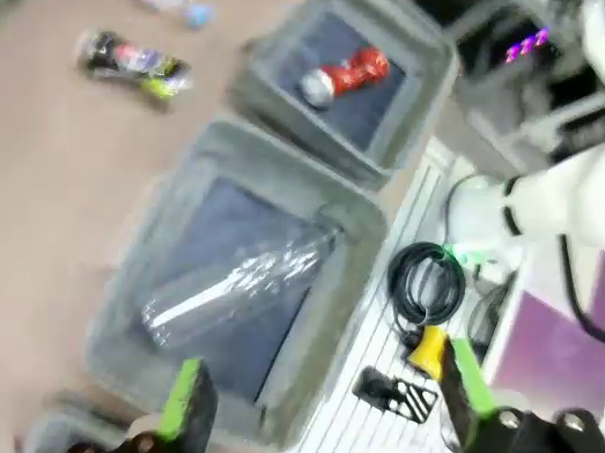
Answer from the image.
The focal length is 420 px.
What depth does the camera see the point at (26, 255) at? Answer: about 38.0 centimeters
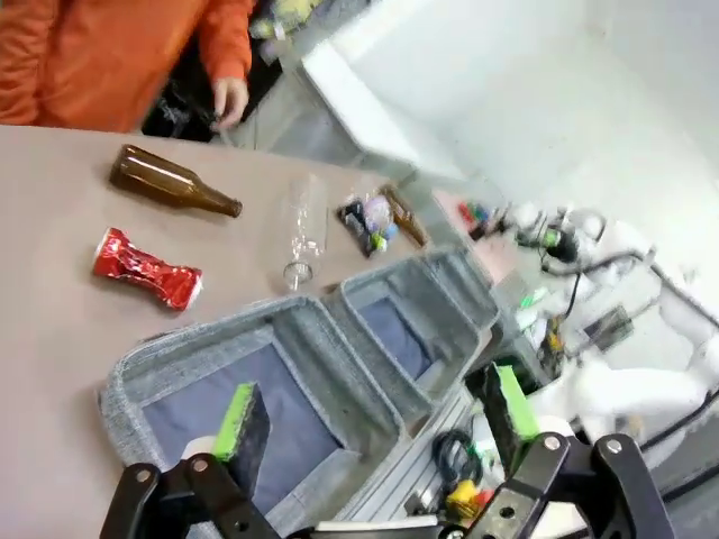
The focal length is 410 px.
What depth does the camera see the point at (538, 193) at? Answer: about 307.8 centimeters
